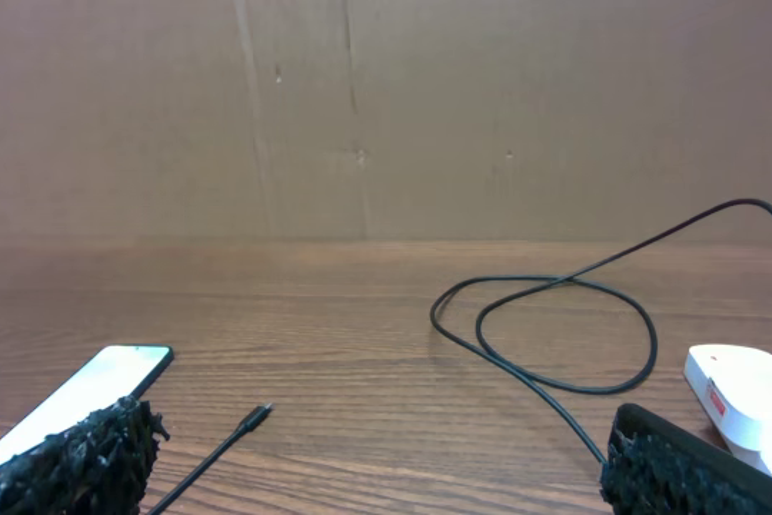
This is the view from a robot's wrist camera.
the phone sideways correction	23.8 cm to the left
the phone z distance from camera	40.8 cm
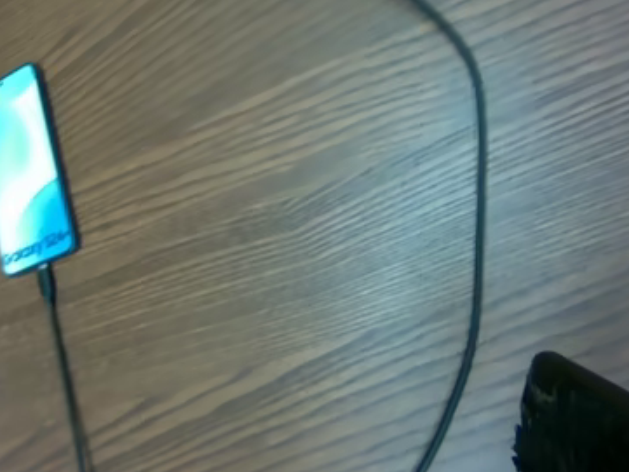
the phone sideways correction	19.1 cm to the left
the phone z distance from camera	45.0 cm
